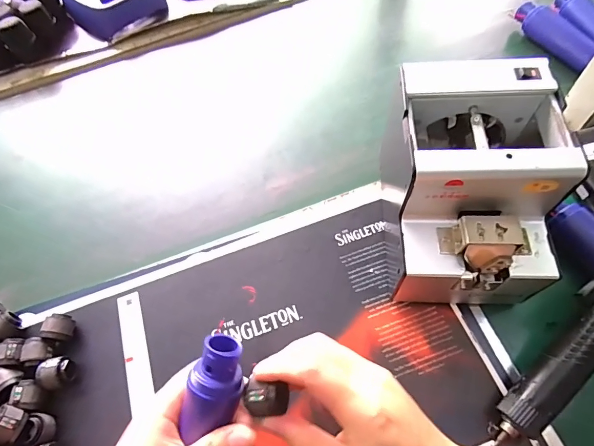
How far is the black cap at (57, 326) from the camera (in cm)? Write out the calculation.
Opposite edges: (40, 327), (76, 327)
Real span ≈ 3.8 cm
Span in the image = 76 - 40 = 36 px
Focal length ≈ 370 px
Distance = focal length × real span / span in the image = 370 × 3.8 / 36 = 39.1 cm
